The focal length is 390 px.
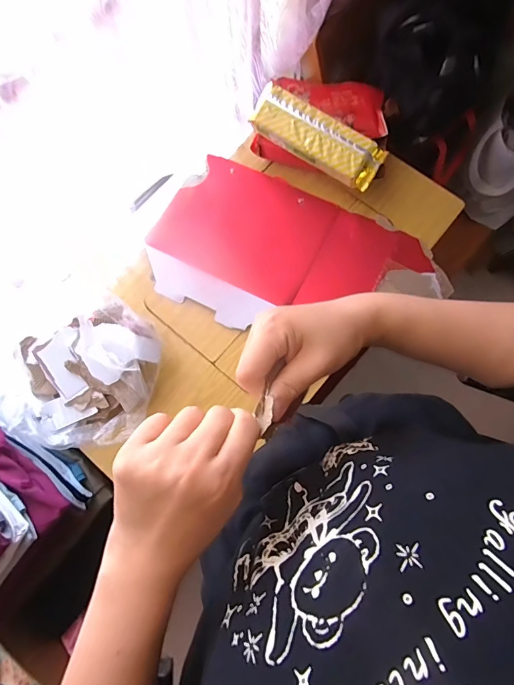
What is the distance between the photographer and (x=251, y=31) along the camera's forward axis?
0.72m

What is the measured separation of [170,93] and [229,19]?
6.08 inches

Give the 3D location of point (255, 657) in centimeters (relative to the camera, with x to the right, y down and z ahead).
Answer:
(-0.1, 16.6, 20.3)

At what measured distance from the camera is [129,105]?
0.67 m

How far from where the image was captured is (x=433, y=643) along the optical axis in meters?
0.17

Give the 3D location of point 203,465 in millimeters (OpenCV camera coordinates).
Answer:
(-32, 73, 229)

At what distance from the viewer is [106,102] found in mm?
650

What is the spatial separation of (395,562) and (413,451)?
91mm

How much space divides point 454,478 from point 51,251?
73.6 cm

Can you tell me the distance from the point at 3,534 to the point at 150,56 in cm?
76.0

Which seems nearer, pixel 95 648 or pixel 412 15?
pixel 95 648

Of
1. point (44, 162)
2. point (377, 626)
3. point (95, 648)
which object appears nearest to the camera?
point (377, 626)

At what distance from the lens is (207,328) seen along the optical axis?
70.1 cm

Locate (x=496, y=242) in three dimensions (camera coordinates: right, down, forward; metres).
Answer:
(0.829, -0.346, 1.334)

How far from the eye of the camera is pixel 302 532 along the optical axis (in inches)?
10.37

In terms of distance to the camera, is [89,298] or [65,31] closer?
[65,31]

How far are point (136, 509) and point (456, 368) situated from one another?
270mm

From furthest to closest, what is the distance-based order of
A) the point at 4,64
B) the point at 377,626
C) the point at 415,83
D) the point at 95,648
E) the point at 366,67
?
1. the point at 366,67
2. the point at 415,83
3. the point at 4,64
4. the point at 95,648
5. the point at 377,626

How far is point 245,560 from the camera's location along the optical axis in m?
0.29

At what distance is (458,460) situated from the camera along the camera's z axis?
0.24m

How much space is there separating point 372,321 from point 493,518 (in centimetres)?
15.2

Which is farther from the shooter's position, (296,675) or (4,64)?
(4,64)

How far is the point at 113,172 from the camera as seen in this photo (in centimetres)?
70.8
